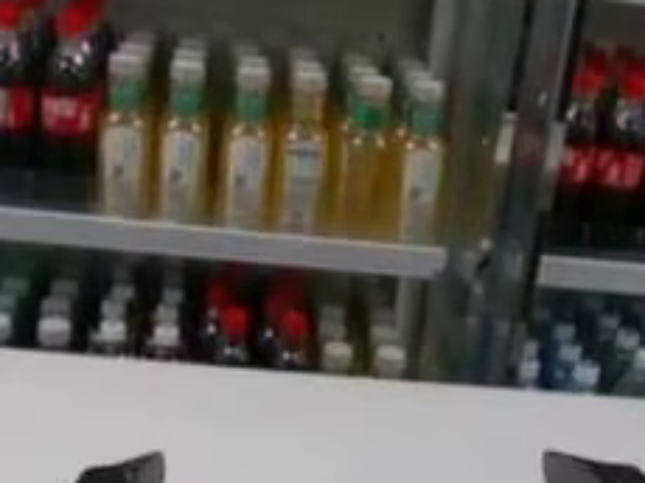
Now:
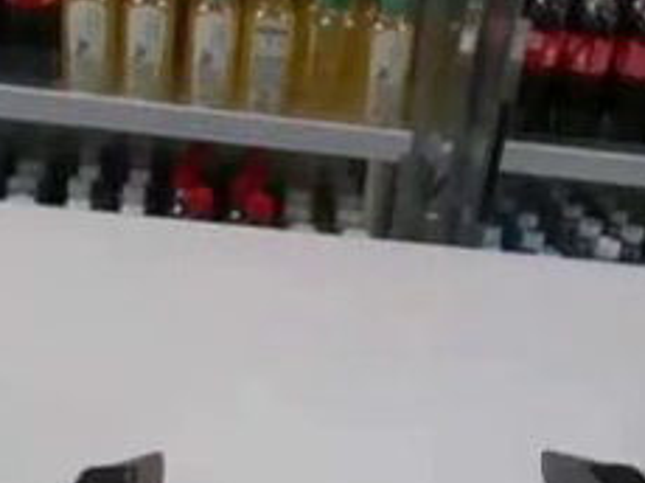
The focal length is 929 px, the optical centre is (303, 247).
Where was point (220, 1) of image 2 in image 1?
[253, 125]
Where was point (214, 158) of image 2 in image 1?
[247, 276]
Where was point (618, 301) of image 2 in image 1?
out of view
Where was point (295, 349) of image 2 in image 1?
out of view
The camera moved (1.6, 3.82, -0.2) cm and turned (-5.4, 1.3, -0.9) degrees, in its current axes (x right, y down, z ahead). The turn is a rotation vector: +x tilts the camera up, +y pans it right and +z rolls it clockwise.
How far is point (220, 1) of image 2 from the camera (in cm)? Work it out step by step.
Same point in image 1: (253, 125)
Lens distortion: small
With the camera's turn undone = (253, 125) rotated by (5.4, -1.3, 0.9) degrees = (233, 33)
Shift in y = 33 − 1 = 32 px
Pixels from centre = 33 − 247 = -214 px
Depth = (focal length × move down − pixels from centre × move ahead) / shift = (929 × 3.82 − (-214) × (-0.2)) / 32 = (3548.78 − 42.8) / 32 = 3505.98 / 32 = 109.6 cm
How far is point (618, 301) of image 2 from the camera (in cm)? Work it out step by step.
Same point in image 1: out of view, so can't triangulate
Estimated depth ≈ 59.9 cm
